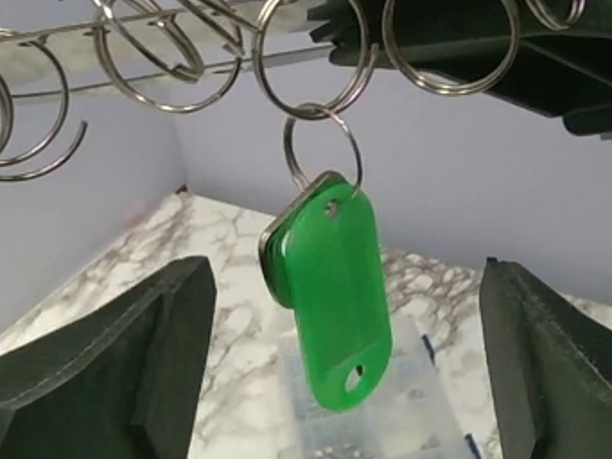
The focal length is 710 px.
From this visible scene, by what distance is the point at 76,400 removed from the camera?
0.287 feet

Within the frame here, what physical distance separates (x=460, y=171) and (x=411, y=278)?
0.440ft

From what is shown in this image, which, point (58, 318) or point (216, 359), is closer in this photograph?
point (216, 359)

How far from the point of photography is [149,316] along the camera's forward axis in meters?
0.11

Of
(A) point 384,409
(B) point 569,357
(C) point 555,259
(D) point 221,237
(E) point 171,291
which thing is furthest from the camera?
(D) point 221,237

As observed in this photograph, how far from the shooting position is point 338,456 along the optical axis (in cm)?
59.6

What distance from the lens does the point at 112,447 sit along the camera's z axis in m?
0.10

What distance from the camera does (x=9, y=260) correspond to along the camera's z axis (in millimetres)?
769

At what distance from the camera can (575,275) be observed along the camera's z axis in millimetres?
775

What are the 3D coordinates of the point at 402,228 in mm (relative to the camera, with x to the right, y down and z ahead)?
(120, -2, 859)

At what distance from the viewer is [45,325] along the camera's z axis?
77.0cm

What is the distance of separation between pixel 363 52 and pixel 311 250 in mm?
39

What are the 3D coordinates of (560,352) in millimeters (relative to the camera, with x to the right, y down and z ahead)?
(34, 16, 91)

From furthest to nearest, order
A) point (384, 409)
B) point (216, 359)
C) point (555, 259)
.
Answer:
1. point (555, 259)
2. point (216, 359)
3. point (384, 409)

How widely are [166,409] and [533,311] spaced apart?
6.2cm

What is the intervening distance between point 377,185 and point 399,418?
310 mm

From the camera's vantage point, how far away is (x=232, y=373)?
70.5 centimetres

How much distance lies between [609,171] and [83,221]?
59.2 cm

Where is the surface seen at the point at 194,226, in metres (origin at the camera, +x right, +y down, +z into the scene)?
(-0.138, -0.004, 0.910)

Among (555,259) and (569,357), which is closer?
(569,357)

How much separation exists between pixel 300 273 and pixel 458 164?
66.6 centimetres

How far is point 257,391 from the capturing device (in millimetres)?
684
